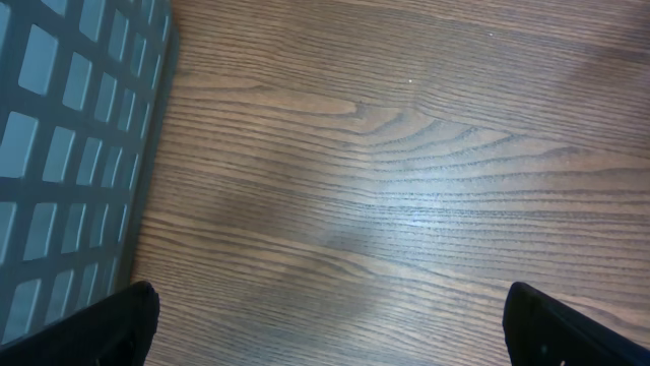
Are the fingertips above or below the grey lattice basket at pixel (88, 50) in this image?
Below

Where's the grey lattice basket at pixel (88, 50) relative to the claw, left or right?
Left

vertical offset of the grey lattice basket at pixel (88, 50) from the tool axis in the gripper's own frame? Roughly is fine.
0.06 m up

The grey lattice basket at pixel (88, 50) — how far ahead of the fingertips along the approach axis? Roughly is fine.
About 0.10 m

